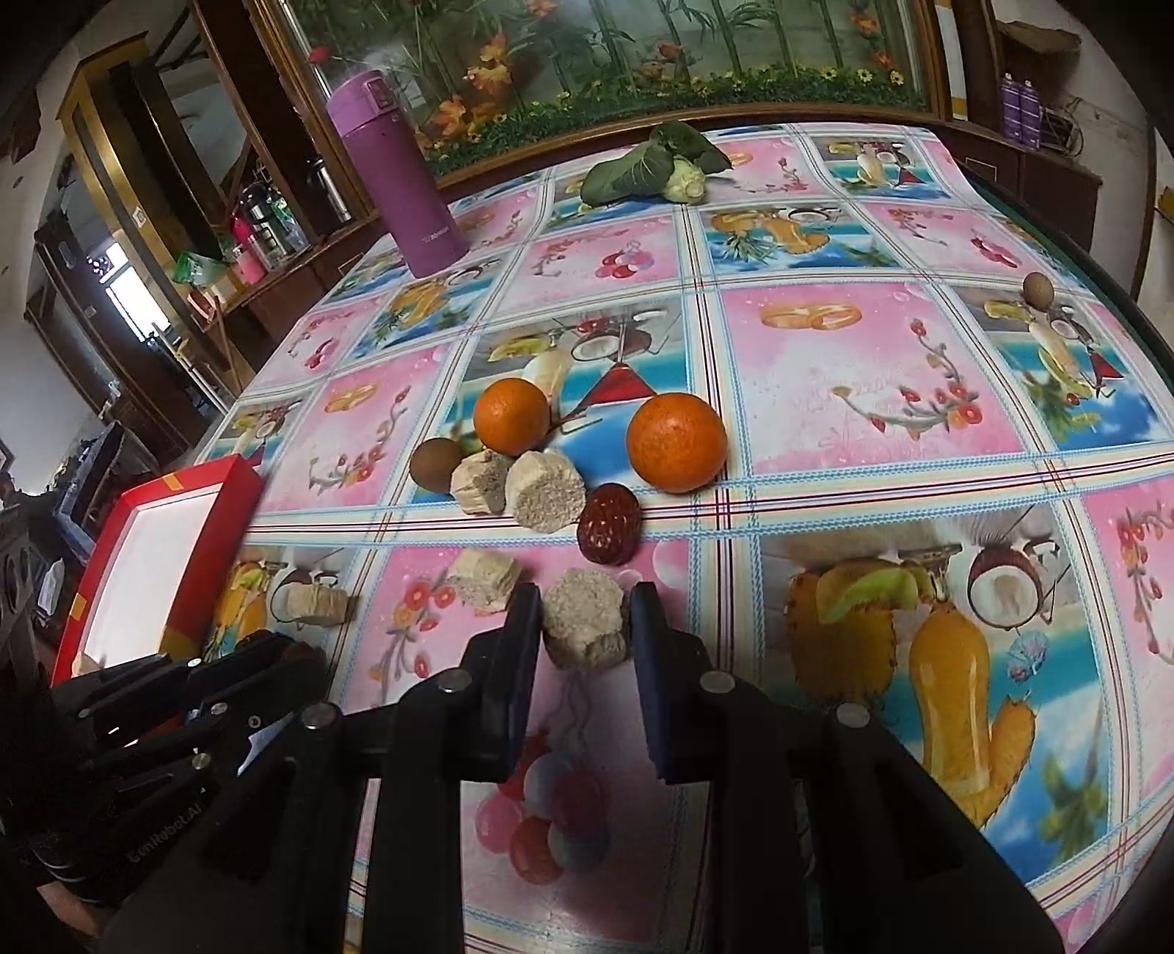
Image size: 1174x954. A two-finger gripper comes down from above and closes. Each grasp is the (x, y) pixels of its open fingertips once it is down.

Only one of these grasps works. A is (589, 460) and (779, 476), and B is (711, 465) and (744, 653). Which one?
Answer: A

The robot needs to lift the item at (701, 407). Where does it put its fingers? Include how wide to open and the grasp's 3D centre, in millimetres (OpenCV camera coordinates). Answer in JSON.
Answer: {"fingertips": [[602, 467], [762, 451]], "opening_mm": 58, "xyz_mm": [35, -9, 155]}

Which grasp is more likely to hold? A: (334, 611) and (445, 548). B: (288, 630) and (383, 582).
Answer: B

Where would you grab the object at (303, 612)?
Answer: [[328, 663], [336, 573]]

